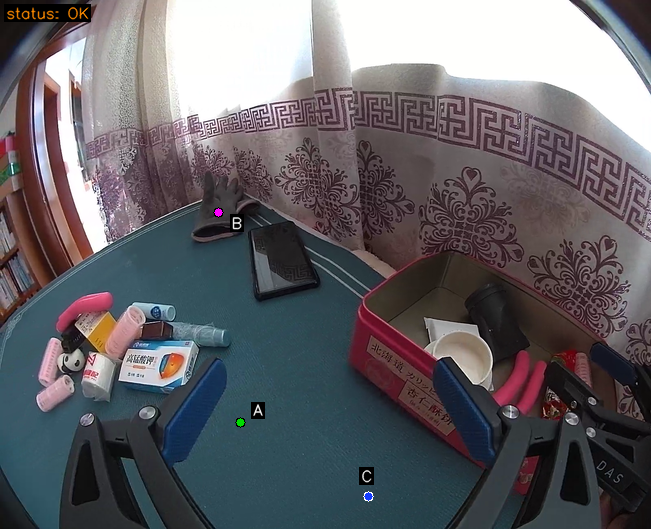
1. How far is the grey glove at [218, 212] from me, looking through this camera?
410mm
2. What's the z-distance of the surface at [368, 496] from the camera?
128mm
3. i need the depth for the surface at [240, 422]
174mm
